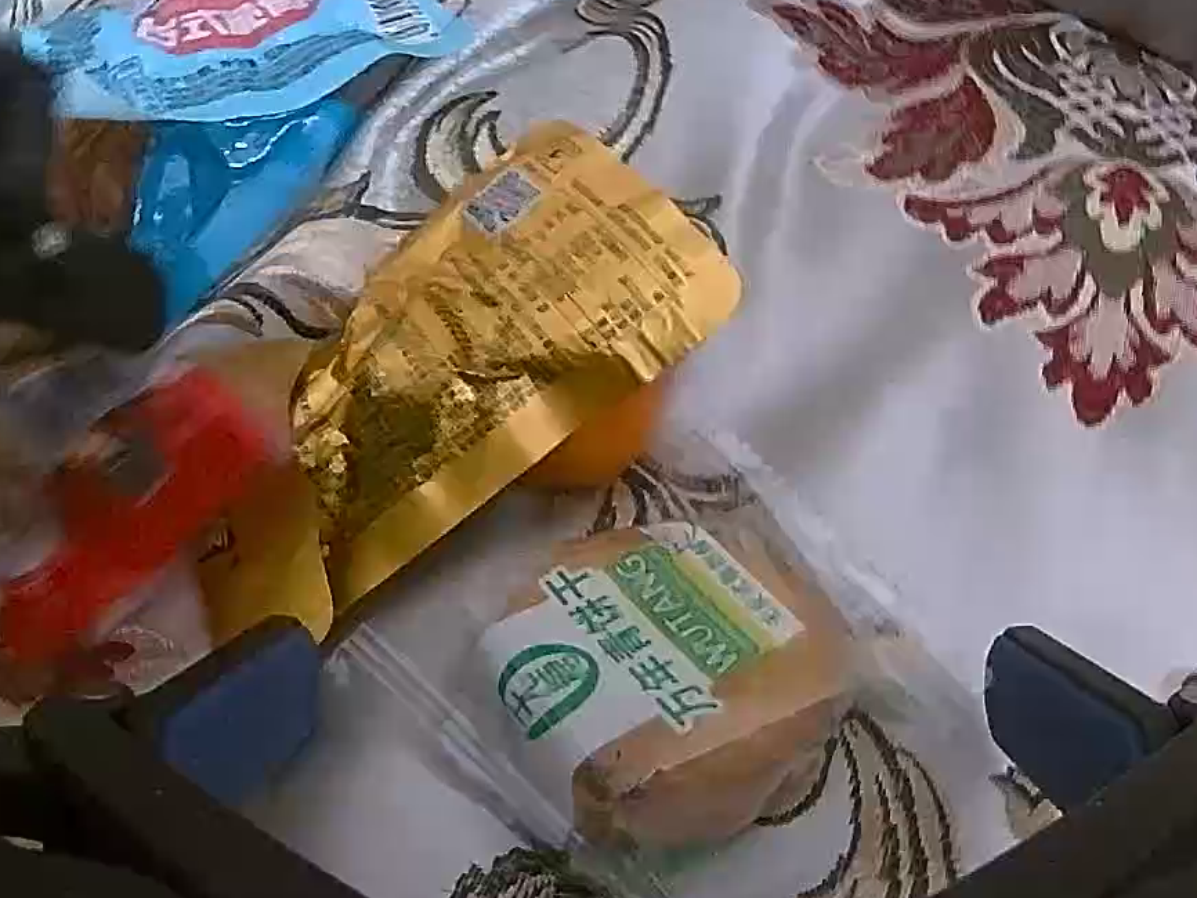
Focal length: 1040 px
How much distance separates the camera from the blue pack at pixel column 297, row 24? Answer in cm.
19.1 centimetres
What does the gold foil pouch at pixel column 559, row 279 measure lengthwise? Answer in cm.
9.7 centimetres
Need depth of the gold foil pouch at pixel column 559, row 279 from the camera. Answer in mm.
168 millimetres
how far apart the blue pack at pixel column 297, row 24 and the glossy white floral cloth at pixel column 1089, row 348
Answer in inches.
6.7 inches
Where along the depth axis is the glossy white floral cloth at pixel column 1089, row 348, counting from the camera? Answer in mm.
186 millimetres
